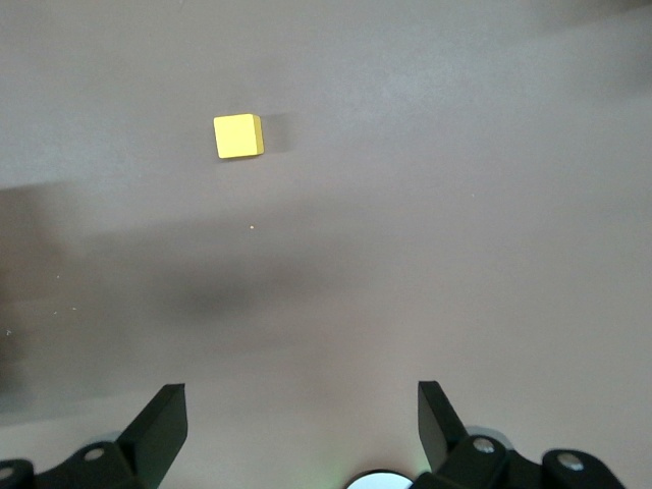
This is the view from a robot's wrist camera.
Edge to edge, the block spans five centimetres.
